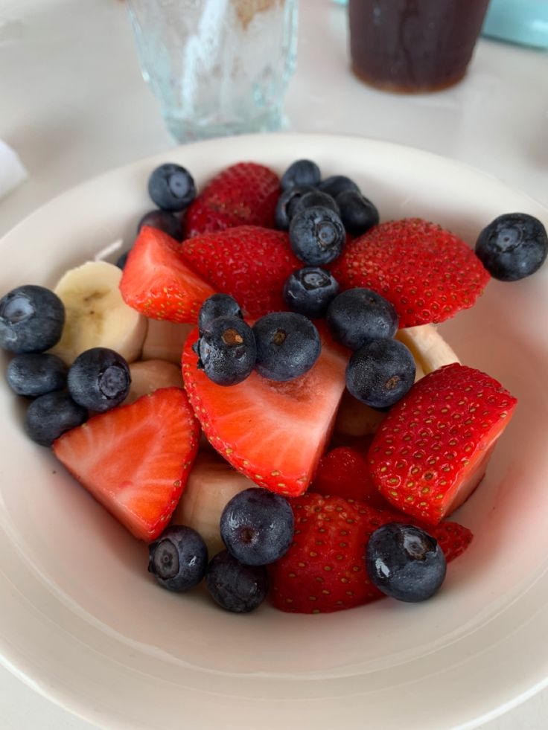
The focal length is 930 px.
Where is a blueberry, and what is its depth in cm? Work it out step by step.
Location: (405, 562)
Edges: (371, 534), (437, 589)
Apparent span = √((437 - 371)² + (589 - 534)²) = 86 px
True span ≈ 1.7 cm
Depth = focal length · true span / apparent span = 930 · 1.7 / 86 = 18.4 cm
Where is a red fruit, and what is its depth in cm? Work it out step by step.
Location: (338, 554)
Edges: (271, 578), (456, 523)
Apparent span = √((456 - 271)² + (578 - 523)²) = 193 px
True span ≈ 4.0 cm
Depth = focal length · true span / apparent span = 930 · 4.0 / 193 = 19.3 cm
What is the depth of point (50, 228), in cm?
23.5
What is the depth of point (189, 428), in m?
0.206
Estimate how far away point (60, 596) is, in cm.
17.6
